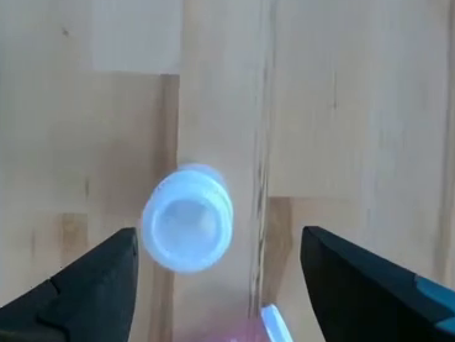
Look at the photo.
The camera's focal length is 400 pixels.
With the gripper as reference, the upright white bottle sits to the left.
The gripper's remaining advance to be level with the upright white bottle is 0.8 in.
